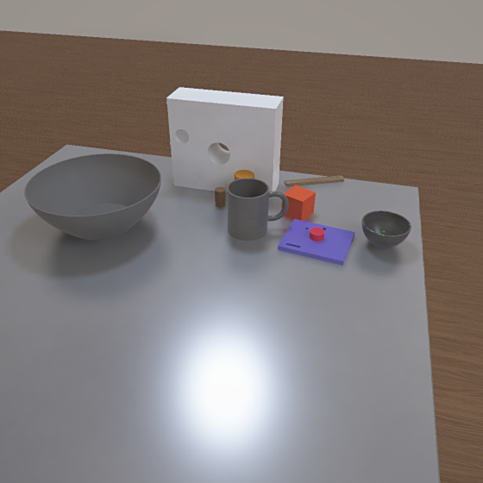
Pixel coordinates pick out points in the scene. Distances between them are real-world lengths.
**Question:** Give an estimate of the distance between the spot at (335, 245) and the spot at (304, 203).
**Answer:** Approx. 10 cm

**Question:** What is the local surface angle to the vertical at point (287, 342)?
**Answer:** Approx. 90 deg

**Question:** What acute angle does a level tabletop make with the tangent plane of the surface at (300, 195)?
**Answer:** Approx. 1 deg

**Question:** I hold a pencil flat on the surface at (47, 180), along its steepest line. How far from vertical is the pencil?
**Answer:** Approx. 23 deg

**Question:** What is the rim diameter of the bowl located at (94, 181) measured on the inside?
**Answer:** Approx. 23 cm

